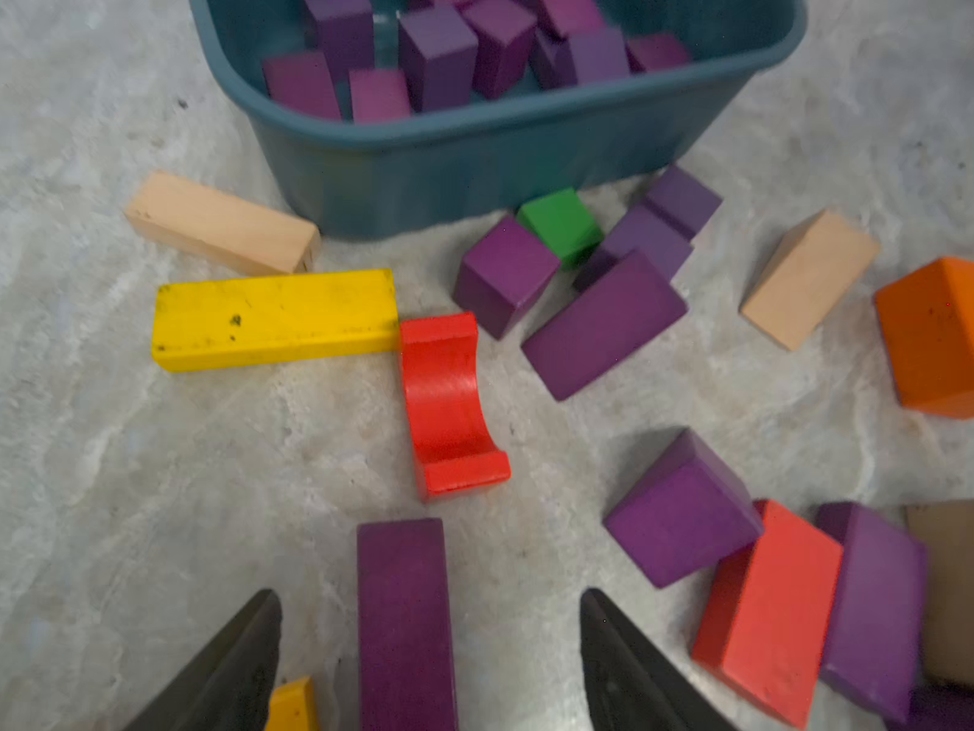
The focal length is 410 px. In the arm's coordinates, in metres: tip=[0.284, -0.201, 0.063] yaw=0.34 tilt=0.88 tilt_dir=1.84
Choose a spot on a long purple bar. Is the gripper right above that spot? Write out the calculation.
Long purple bar: at (404, 632)
Going straight down, the gripper lands at: (423, 592)
Gap right in the image ~ -0.006 m
Gap up in the image ~ -0.010 m
Image right, in the arm's axes = (cos(yaw), sin(yaw)) = (cos(0.34), sin(0.34)) = (0.943, 0.333)
Image up, in the arm's axes = (-sin(yaw), cos(yaw)) = (-0.333, 0.943)
Move = gap right * image right + gap up * image up = -0.006 * (0.943, 0.333) + (-0.010) * (-0.333, 0.943) = (-0.002, -0.011) m
New position = tip + move = (0.284, -0.201) + (-0.002, -0.011) = (0.282, -0.212) m
Distance to move = sqrt((-0.002)**2 + (-0.011)**2) = 0.011 m
Lined up (within 0.02 m)? 0.011 < 0.02, so yes
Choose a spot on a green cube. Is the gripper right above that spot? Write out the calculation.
Green cube: at (560, 224)
Going straight down, the gripper lands at: (423, 592)
Gap right in the image ~ 0.061 m
Gap up in the image ~ 0.137 m
Image right, in the arm's axes = (cos(yaw), sin(yaw)) = (cos(0.34), sin(0.34)) = (0.943, 0.333)
Image up, in the arm's axes = (-sin(yaw), cos(yaw)) = (-0.333, 0.943)
Move = gap right * image right + gap up * image up = 0.061 * (0.943, 0.333) + 0.137 * (-0.333, 0.943) = (0.012, 0.150) m
New position = tip + move = (0.284, -0.201) + (0.012, 0.150) = (0.296, -0.051) m
Distance to move = sqrt(0.012**2 + 0.150**2) = 0.150 m
Lined up (within 0.02 m)? 0.150 >= 0.02, so no
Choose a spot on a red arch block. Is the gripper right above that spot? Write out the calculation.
Red arch block: at (447, 406)
Going straight down, the gripper lands at: (423, 592)
Gap right in the image ~ 0.009 m
Gap up in the image ~ 0.057 m
Image right, in the arm's axes = (cos(yaw), sin(yaw)) = (cos(0.34), sin(0.34)) = (0.943, 0.333)
Image up, in the arm's axes = (-sin(yaw), cos(yaw)) = (-0.333, 0.943)
Move = gap right * image right + gap up * image up = 0.009 * (0.943, 0.333) + 0.057 * (-0.333, 0.943) = (-0.010, 0.057) m
New position = tip + move = (0.284, -0.201) + (-0.010, 0.057) = (0.274, -0.144) m
Distance to move = sqrt((-0.010)**2 + 0.057**2) = 0.058 m
Lined up (within 0.02 m)? 0.058 >= 0.02, so no
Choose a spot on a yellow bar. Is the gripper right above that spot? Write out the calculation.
Yellow bar: at (273, 320)
Going straight down, the gripper lands at: (423, 592)
Gap right in the image ~ -0.057 m
Gap up in the image ~ 0.086 m
Image right, in the arm's axes = (cos(yaw), sin(yaw)) = (cos(0.34), sin(0.34)) = (0.943, 0.333)
Image up, in the arm's axes = (-sin(yaw), cos(yaw)) = (-0.333, 0.943)
Move = gap right * image right + gap up * image up = -0.057 * (0.943, 0.333) + 0.086 * (-0.333, 0.943) = (-0.082, 0.062) m
New position = tip + move = (0.284, -0.201) + (-0.082, 0.062) = (0.202, -0.139) m
Distance to move = sqrt((-0.082)**2 + 0.062**2) = 0.103 m
Lined up (within 0.02 m)? 0.103 >= 0.02, so no
